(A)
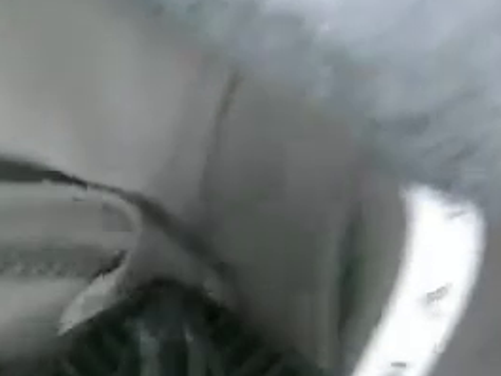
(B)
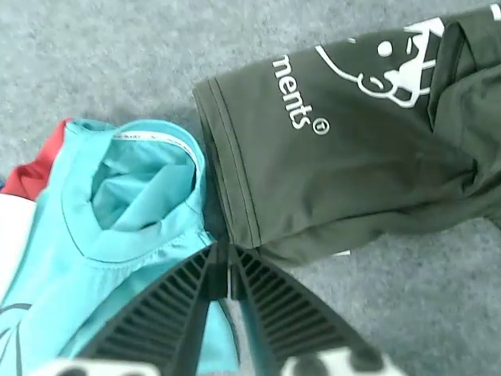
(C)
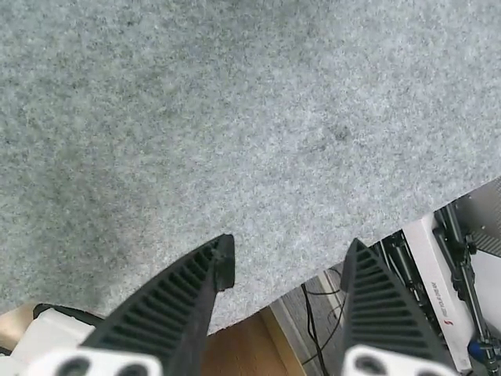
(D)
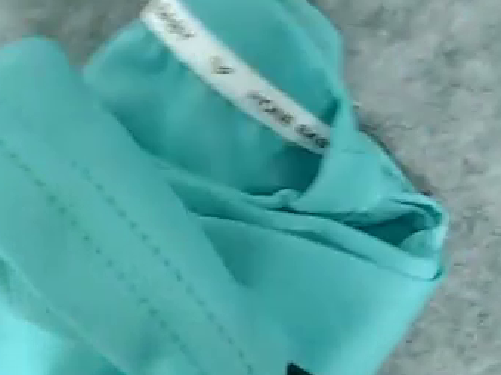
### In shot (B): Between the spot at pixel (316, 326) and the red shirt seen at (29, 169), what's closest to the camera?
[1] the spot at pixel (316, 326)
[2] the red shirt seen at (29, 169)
1

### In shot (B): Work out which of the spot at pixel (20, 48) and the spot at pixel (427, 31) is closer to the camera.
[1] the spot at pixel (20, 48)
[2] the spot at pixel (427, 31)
2

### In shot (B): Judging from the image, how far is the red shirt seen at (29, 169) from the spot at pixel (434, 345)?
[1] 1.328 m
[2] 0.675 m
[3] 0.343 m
3

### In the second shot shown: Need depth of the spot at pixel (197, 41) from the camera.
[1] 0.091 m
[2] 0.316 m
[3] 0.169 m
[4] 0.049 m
2

